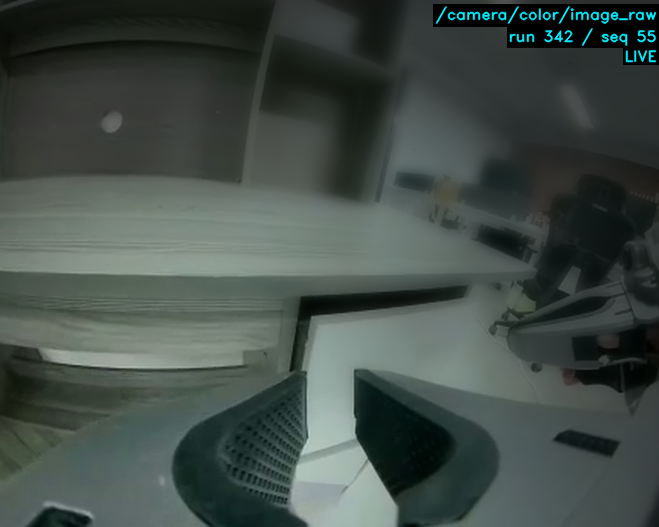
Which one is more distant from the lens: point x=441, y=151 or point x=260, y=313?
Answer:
Point x=441, y=151
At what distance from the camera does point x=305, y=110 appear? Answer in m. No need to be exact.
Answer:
0.45 meters
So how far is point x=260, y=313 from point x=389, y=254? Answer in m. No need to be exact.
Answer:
0.10 meters
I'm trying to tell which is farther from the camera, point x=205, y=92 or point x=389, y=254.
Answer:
Point x=205, y=92
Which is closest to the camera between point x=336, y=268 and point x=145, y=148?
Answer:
Point x=336, y=268
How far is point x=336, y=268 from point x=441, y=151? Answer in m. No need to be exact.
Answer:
4.40 meters
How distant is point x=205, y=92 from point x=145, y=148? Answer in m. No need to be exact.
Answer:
0.17 meters
